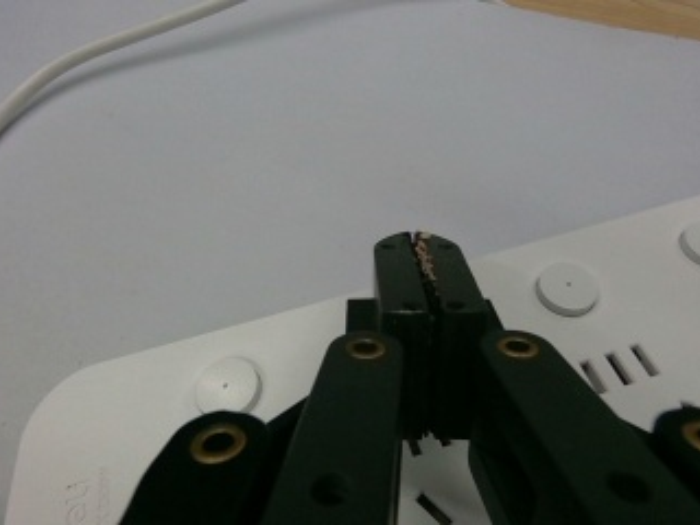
Give me the depth of pixel 263,160. I need it in cm.
20.3 cm

Range to pixel 84,298, in cm?
16.7 cm

Checking: how far is pixel 302,182 from my camera right now, in cm?
19.3 cm

how much further is pixel 329,112 than pixel 320,217 from the cam
I need it in cm.
4.0 cm

